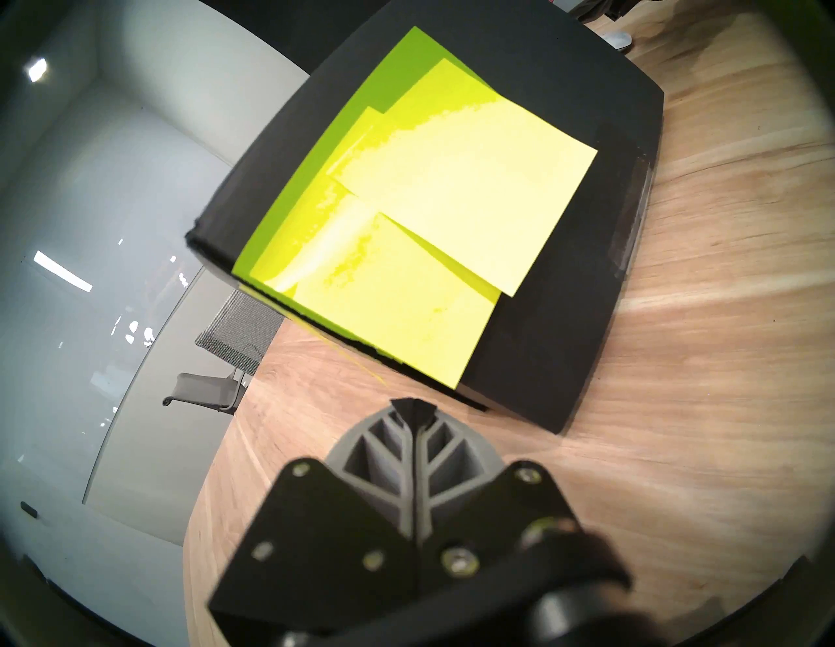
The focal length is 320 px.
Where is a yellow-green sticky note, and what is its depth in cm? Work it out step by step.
Position in the image: (459, 165)
Opposite edges: (381, 119), (555, 224)
Size in pixels = sqrt((555 - 381)^2 + (224 - 119)^2) = 203 px
Real size: about 7.6 cm
Distance from the camera = focal length * real size / size in pixels = 320 * 7.6 / 203 = 12.0 cm
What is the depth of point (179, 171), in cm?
215.6
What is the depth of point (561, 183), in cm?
11.4
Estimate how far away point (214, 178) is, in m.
2.305
